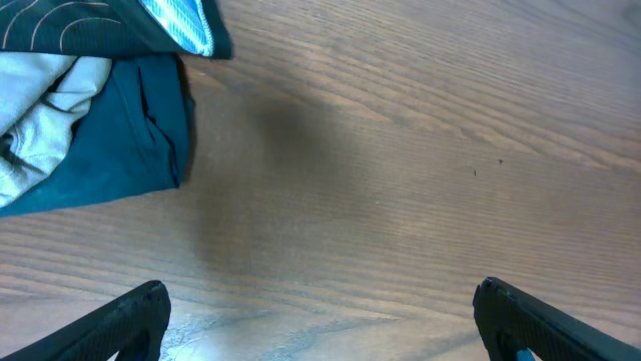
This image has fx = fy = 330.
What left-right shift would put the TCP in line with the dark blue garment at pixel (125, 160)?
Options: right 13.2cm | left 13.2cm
left 13.2cm
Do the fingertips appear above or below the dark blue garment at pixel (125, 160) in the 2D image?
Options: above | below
below
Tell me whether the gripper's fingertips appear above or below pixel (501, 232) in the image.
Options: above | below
below
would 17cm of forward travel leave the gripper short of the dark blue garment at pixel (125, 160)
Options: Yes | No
No
